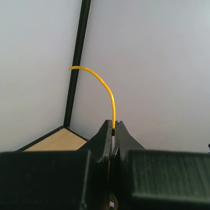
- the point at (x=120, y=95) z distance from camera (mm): 843
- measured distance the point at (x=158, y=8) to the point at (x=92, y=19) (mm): 307
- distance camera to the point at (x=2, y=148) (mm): 740
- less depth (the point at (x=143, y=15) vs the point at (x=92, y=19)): point at (x=143, y=15)
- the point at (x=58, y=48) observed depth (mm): 772
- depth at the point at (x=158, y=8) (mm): 659
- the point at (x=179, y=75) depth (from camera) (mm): 689
